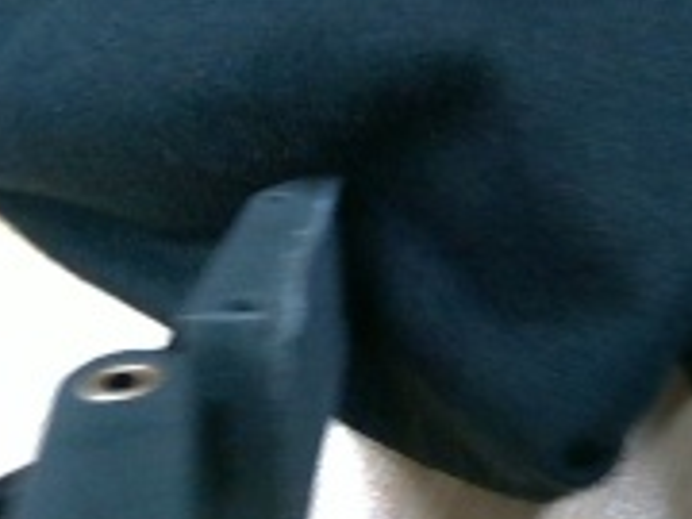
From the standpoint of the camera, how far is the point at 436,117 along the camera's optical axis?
91 millimetres

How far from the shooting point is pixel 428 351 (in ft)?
0.30

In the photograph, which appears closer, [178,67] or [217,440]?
[217,440]

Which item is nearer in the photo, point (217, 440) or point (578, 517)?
point (217, 440)

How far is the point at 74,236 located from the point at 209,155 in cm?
3.3

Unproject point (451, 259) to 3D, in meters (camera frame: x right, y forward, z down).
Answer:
(0.012, 0.094, 0.000)

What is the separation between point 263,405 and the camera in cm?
7.5

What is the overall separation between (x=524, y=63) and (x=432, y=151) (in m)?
0.01

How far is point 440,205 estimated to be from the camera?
0.306 feet

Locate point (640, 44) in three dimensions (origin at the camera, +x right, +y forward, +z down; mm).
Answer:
(31, 85, -23)

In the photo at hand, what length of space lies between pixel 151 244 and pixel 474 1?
0.06 metres

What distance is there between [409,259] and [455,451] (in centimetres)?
2.3

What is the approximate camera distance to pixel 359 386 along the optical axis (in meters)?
0.10

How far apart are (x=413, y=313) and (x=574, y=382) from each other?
0.02 meters

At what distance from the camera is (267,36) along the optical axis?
96mm

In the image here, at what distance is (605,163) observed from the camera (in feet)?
0.27

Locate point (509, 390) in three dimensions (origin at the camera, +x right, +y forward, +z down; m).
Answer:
(0.018, 0.088, 0.014)

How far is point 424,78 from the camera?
0.09 meters

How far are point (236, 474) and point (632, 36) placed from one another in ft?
0.19

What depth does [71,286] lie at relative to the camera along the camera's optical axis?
0.410 ft

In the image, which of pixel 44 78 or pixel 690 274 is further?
pixel 44 78
